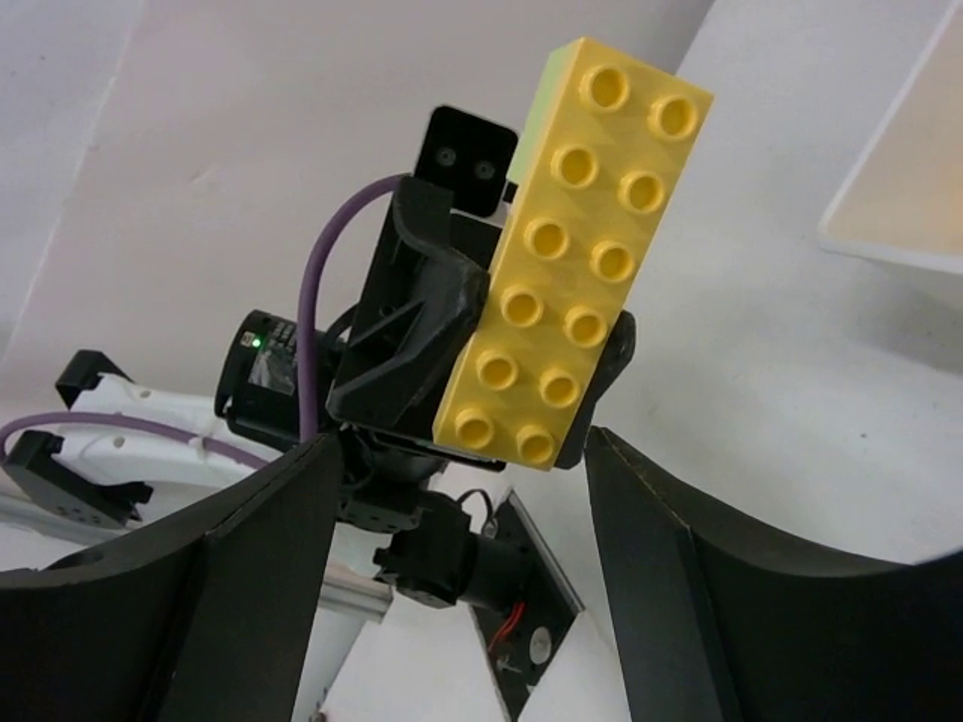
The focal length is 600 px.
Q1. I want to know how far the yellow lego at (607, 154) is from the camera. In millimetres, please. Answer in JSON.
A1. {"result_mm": 128}

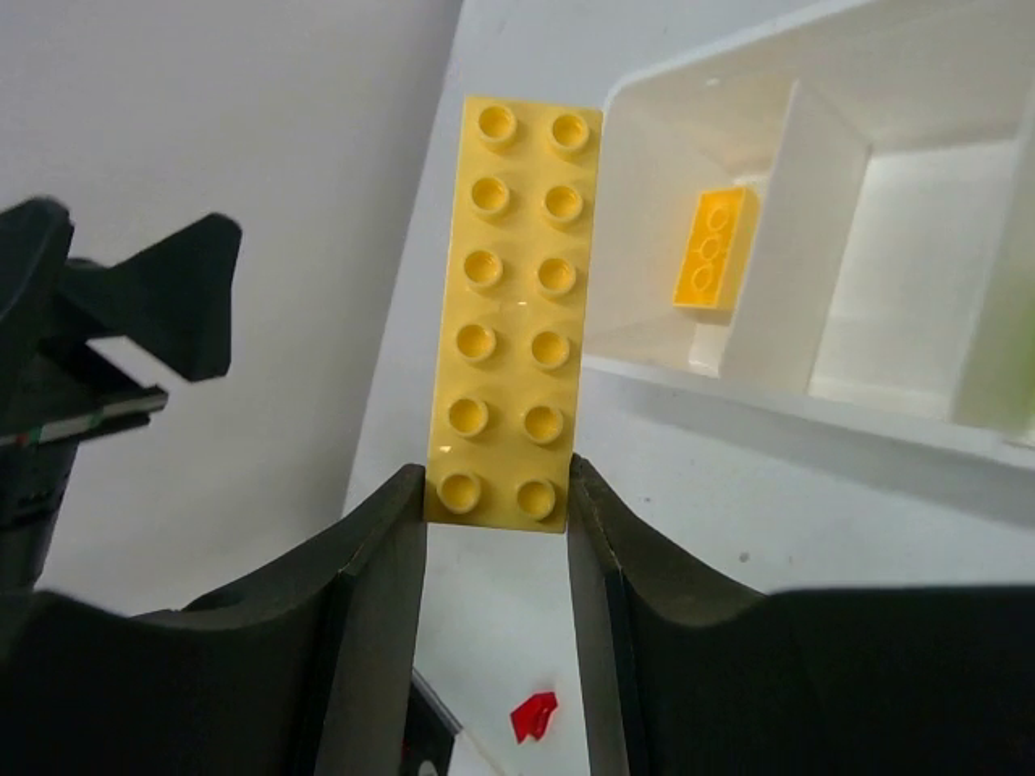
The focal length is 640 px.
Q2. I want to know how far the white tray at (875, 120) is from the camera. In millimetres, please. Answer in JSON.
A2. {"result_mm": 268}

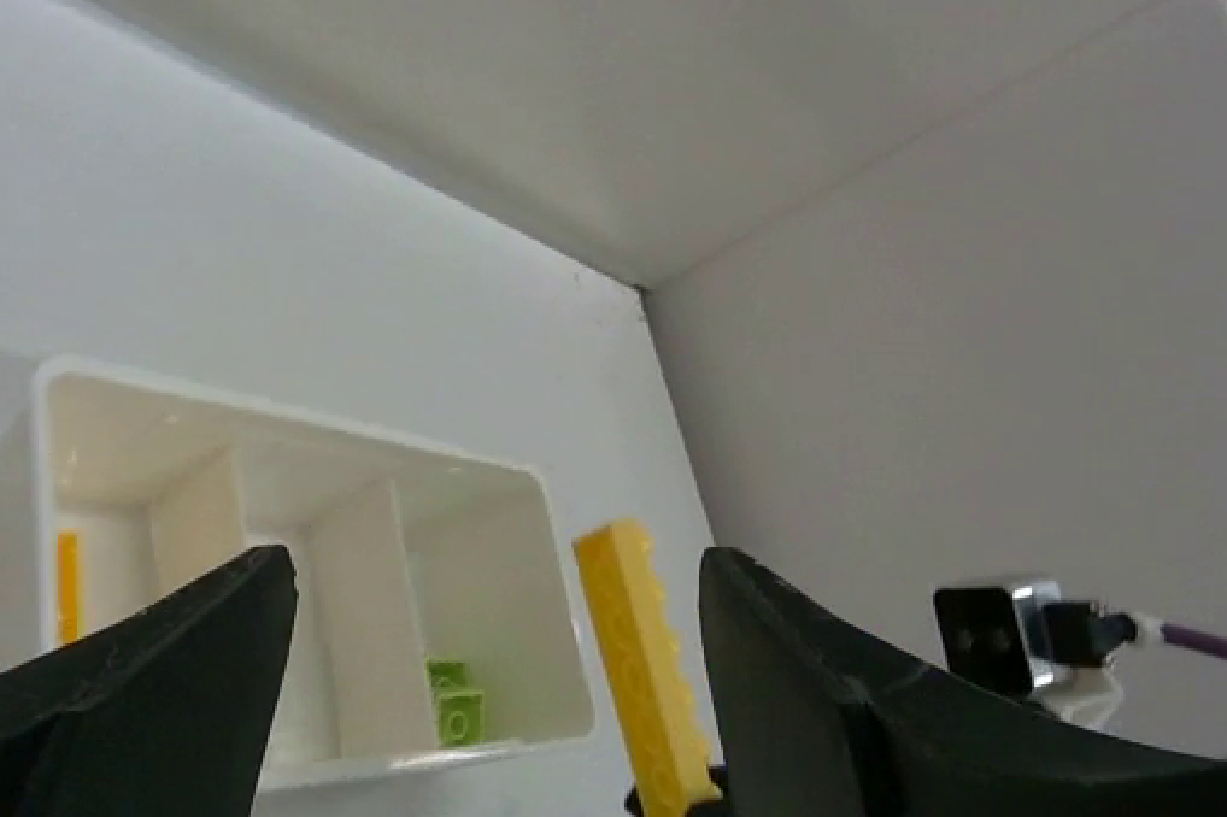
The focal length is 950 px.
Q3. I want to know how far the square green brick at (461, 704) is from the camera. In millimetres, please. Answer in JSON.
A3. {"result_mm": 458}

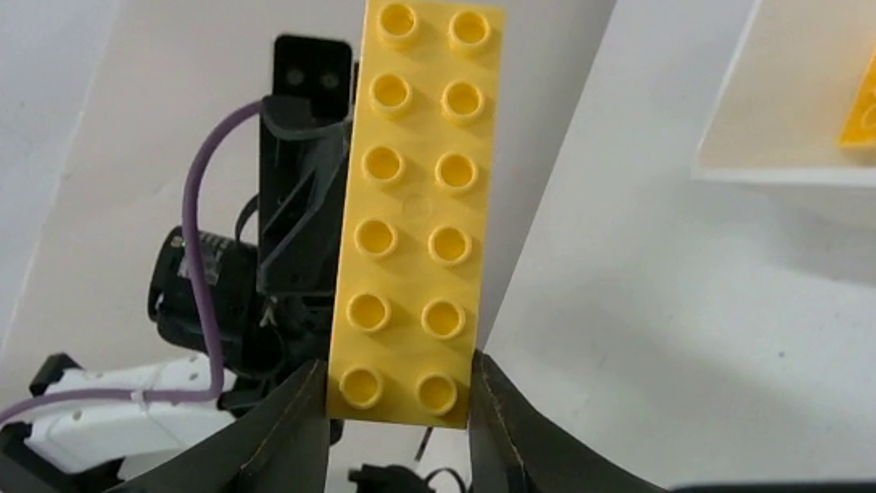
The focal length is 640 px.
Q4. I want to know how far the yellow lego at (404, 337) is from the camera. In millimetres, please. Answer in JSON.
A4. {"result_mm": 129}

